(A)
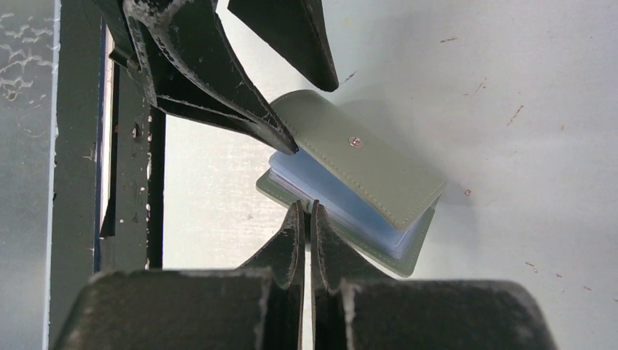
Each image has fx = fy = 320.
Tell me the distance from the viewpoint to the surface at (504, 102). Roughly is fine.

about 8 inches

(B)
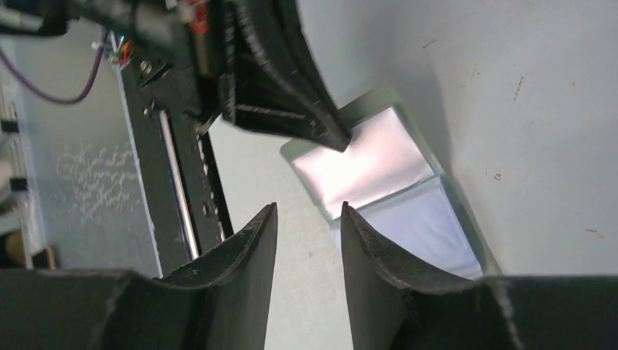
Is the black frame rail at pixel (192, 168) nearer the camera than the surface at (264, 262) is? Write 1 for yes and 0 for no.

0

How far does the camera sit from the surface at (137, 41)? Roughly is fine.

about 7 inches

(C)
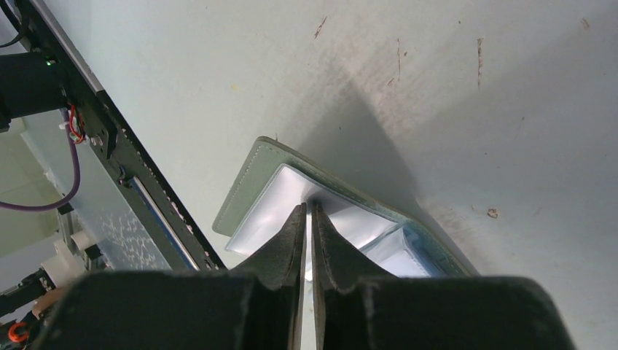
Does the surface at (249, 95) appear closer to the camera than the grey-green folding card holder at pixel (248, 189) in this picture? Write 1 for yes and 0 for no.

0

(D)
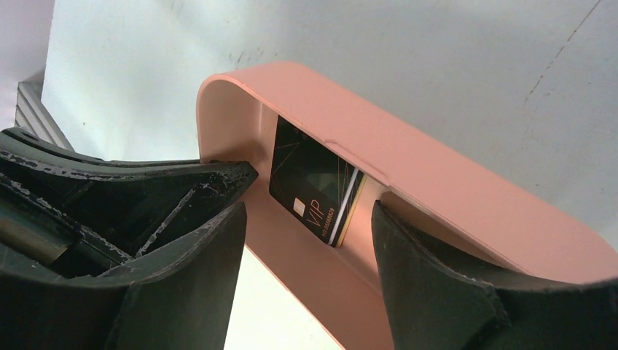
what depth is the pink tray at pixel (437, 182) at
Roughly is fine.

about 4 inches

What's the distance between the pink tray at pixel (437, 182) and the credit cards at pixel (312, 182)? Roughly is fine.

about 3 inches

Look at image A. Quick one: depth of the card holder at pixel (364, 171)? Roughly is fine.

about 7 inches

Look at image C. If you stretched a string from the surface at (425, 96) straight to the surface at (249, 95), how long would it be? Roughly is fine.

about 4 inches

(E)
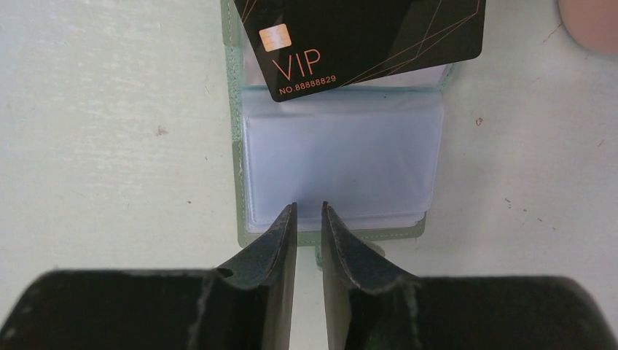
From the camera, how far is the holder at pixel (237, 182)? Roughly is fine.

about 6 inches

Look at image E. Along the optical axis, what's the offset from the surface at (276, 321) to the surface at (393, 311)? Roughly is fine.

about -1 inch

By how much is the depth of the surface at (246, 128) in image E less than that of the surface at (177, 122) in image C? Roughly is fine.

4 inches

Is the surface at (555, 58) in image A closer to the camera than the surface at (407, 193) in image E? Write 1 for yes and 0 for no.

0

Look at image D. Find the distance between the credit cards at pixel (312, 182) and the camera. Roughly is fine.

about 7 inches

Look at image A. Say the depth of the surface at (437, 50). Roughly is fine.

about 9 inches

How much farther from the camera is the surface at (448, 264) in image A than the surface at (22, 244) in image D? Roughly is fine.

3 inches

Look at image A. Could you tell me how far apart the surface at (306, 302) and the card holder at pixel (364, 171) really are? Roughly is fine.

about 4 inches

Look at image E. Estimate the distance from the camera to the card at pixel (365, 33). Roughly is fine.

about 5 inches

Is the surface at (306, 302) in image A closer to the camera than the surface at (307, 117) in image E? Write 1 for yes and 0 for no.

1

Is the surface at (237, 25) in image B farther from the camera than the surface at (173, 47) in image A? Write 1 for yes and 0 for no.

1

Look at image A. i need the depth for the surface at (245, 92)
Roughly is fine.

about 5 inches

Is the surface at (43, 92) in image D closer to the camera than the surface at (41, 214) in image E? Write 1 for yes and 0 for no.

0

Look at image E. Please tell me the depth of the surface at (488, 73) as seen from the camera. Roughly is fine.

about 6 inches

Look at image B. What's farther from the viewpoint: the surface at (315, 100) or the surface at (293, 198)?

the surface at (293, 198)

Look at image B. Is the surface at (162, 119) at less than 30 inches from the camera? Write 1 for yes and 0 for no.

1

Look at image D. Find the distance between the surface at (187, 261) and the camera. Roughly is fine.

about 3 inches

